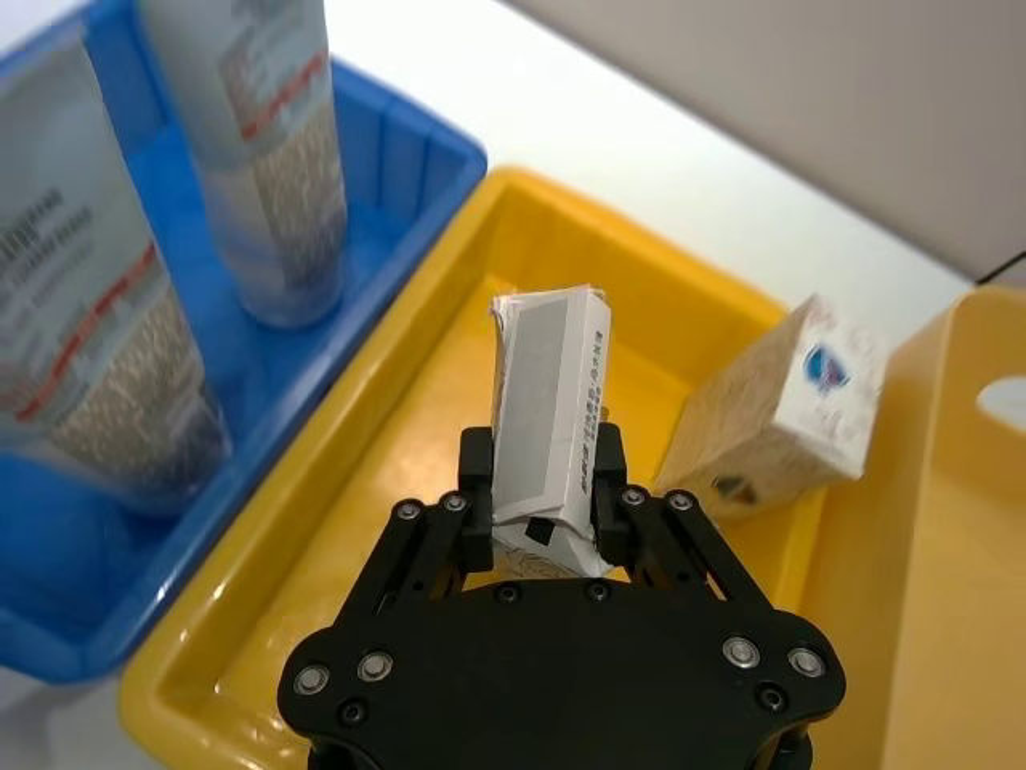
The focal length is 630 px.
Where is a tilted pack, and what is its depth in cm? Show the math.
Pixel: (549, 403)
Endpoints: (551, 291), (551, 563)
Apparent size = 563 − 291 = 272 px
Real size ≈ 7.4 cm
Distance from the camera = focal length × real size ÷ apparent size = 630 × 7.4 ÷ 272 = 17.1 cm
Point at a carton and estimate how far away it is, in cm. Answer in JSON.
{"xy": [786, 421], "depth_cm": 20.5}
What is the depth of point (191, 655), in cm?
17.5
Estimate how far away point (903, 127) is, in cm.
35.5
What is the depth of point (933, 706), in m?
0.283
